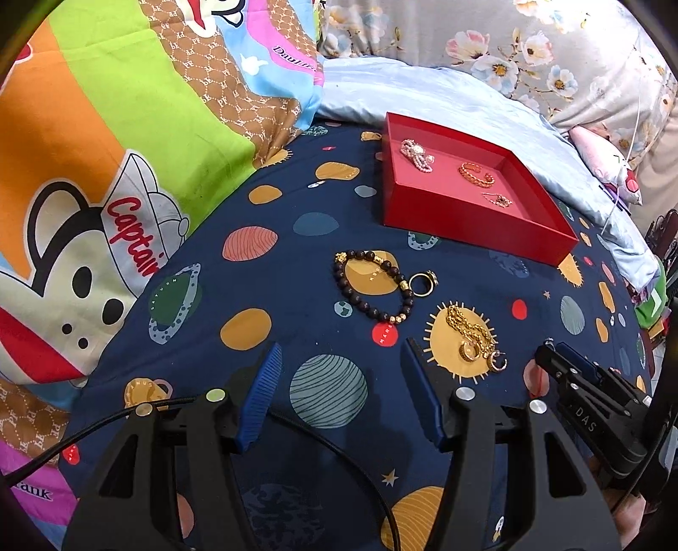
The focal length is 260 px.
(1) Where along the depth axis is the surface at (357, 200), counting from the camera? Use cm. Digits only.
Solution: 26.5
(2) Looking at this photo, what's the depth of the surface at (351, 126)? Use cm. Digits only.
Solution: 40.7
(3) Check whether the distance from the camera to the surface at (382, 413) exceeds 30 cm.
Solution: No
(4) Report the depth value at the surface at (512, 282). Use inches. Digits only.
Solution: 8.5
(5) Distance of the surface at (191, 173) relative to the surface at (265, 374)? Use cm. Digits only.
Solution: 19.3
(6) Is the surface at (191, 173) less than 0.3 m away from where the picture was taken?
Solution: Yes
